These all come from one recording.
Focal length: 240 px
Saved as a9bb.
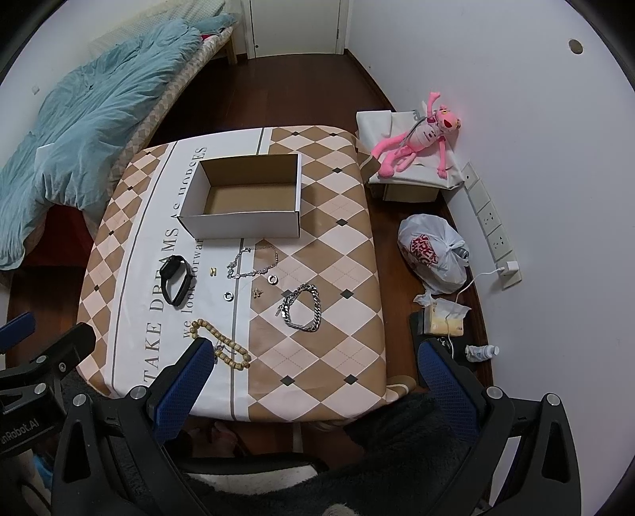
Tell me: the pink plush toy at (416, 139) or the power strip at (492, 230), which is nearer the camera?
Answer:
the power strip
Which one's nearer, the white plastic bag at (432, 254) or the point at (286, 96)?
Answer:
the white plastic bag at (432, 254)
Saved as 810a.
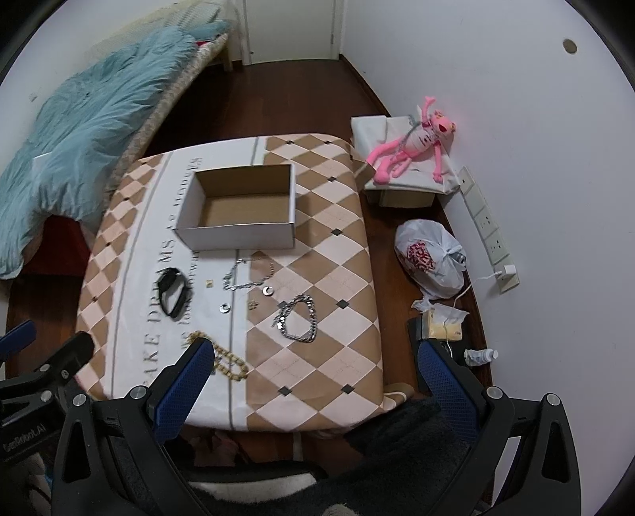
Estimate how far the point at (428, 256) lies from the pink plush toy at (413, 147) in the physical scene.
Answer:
17.1 inches
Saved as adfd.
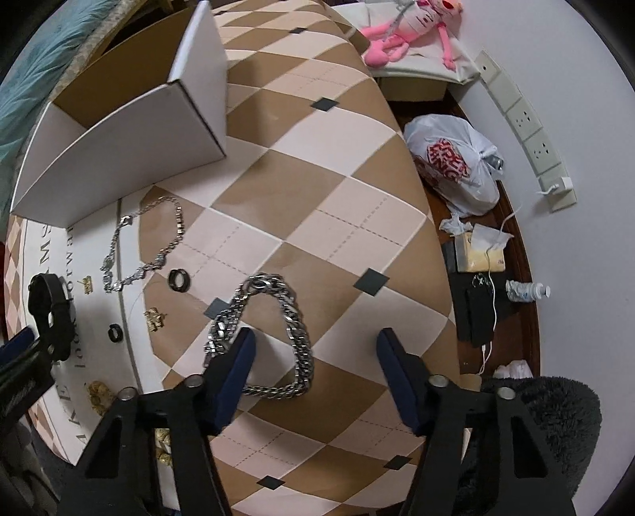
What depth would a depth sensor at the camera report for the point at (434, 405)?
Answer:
2.6 inches
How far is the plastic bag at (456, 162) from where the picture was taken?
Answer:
16.1 inches
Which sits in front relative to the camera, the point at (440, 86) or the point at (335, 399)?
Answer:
the point at (335, 399)
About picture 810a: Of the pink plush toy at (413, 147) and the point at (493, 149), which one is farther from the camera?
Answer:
the pink plush toy at (413, 147)
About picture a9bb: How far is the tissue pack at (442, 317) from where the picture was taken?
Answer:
26.8 inches
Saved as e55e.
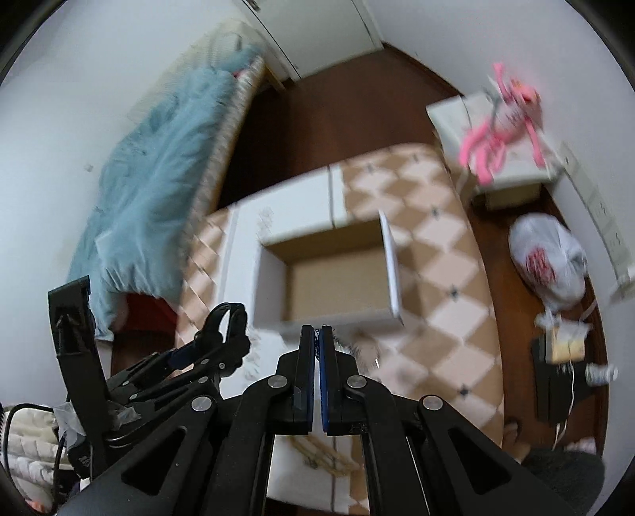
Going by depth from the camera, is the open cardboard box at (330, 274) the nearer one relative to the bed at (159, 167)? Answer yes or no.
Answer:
yes
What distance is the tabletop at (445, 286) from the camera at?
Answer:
10.7 inches
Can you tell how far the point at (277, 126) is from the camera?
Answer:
59.0 inches
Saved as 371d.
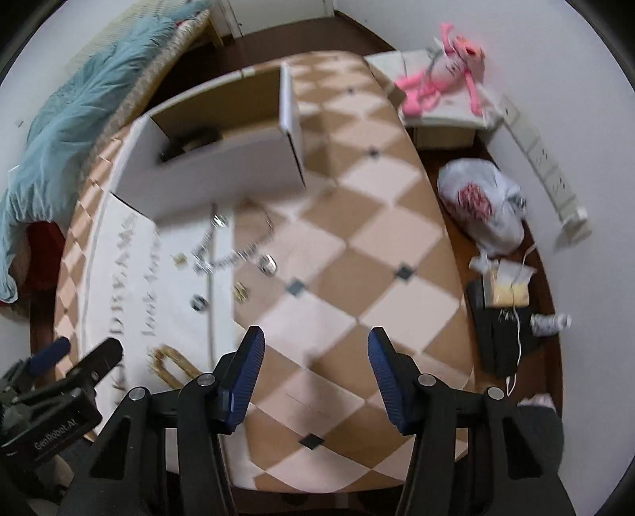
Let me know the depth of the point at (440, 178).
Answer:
24.1 inches
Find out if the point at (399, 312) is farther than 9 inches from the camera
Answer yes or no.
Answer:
no
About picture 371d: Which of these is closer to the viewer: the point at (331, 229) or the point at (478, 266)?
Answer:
the point at (331, 229)
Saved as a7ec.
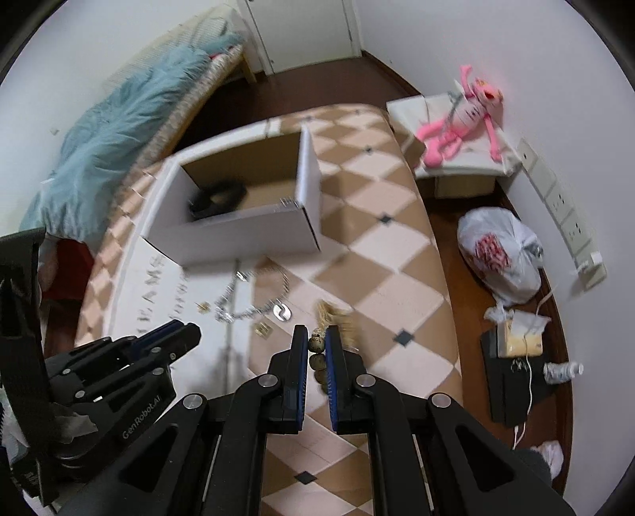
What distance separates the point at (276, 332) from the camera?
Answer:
8.3 inches
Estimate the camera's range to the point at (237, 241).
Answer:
8.8 inches
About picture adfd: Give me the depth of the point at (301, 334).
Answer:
4.8 inches
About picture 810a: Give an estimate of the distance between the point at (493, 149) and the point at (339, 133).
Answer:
34.1 inches
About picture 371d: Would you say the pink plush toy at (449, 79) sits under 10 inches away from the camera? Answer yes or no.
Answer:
no
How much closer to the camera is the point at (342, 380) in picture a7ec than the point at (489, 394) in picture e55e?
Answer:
4.8 inches
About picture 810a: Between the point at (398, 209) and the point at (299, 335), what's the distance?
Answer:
31.4 inches
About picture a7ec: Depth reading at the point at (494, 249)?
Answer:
17.8 inches
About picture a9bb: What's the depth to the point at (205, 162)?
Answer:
14.0 inches
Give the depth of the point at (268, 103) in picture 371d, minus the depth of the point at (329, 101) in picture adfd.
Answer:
3.4 inches
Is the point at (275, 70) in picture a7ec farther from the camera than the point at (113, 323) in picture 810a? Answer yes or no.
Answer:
yes
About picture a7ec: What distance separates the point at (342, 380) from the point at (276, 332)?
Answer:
5.6 inches
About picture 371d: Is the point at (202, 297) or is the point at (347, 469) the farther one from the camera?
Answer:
the point at (202, 297)
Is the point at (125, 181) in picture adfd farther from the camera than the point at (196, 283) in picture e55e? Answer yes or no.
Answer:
no
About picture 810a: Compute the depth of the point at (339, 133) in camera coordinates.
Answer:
46.6 inches
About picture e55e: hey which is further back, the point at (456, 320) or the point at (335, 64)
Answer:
the point at (335, 64)
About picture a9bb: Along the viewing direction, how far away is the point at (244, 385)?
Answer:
11.5 inches
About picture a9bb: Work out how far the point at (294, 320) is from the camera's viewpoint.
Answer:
13.0 inches
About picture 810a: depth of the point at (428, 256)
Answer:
26.6 inches
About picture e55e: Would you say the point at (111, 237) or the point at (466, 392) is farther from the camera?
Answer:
the point at (111, 237)
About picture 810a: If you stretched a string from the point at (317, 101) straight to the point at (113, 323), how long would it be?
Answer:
63.6 inches
